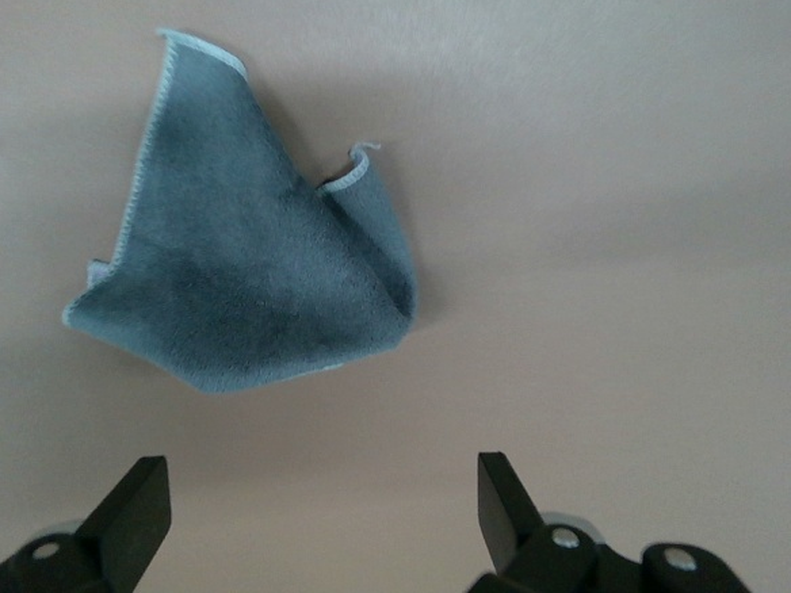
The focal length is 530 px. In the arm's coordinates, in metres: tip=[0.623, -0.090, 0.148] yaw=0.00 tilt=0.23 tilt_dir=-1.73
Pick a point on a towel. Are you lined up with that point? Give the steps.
Towel: pixel (251, 280)
Where the gripper would land: (348, 289)
Offset right in the picture ≈ -0.057 m
Offset up in the picture ≈ 0.002 m
Picture right, in the arm's axes = (cos(yaw), sin(yaw)) = (cos(0.00), sin(0.00)) = (1.000, 0.000)
Picture up, in the arm's axes = (-sin(yaw), cos(yaw)) = (0.000, 1.000)
Move = offset right × picture right + offset up × picture up = -0.057 × (1.000, 0.000) + 0.002 × (0.000, 1.000) = (-0.057, 0.002) m
New position = tip + move = (0.623, -0.090) + (-0.057, 0.002) = (0.566, -0.088) m
Distance to move = √((-0.057)² + 0.002²) = 0.057 m
Lined up (within 0.02 m)? 0.057 ≥ 0.02, so no
